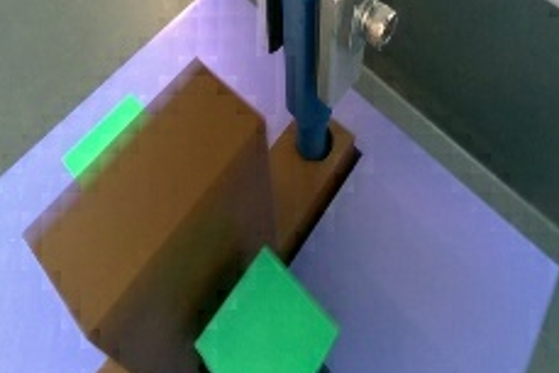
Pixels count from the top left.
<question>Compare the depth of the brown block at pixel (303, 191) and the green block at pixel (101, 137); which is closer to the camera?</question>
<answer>The green block is in front.</answer>
